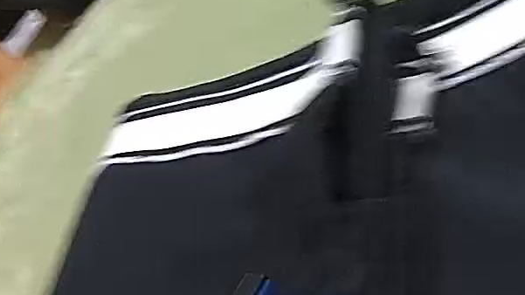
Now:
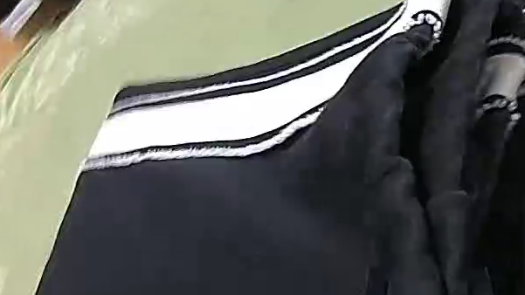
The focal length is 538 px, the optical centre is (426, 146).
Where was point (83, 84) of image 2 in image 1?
[88, 96]
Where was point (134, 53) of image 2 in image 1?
[135, 66]
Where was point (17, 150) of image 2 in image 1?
[30, 159]
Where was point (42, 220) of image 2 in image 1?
[60, 216]
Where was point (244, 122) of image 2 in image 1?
[235, 118]
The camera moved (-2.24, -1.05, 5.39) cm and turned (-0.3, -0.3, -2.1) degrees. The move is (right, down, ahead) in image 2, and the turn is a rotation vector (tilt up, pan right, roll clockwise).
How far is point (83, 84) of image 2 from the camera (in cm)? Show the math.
Same point in image 1: (88, 96)
Lens distortion: too large to triangulate
Depth ~ 49.9 cm
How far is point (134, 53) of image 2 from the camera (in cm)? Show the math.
Same point in image 1: (135, 66)
Lens distortion: too large to triangulate
Depth ~ 46.2 cm
